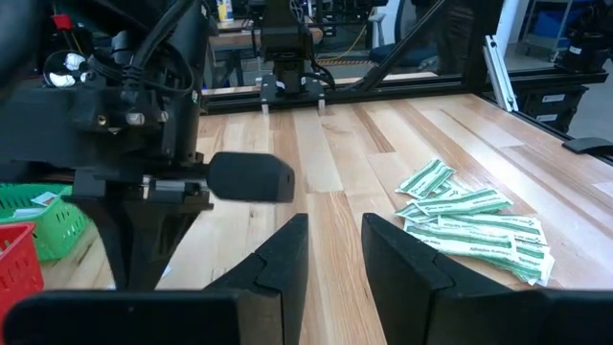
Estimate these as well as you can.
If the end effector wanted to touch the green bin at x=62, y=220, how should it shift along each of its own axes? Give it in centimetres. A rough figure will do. In the end effector's own frame, reaching the green bin at x=62, y=220 takes a move of 23 centimetres to the left, 7 centimetres down and 14 centimetres forward.
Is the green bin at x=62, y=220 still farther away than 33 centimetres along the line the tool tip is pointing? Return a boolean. false
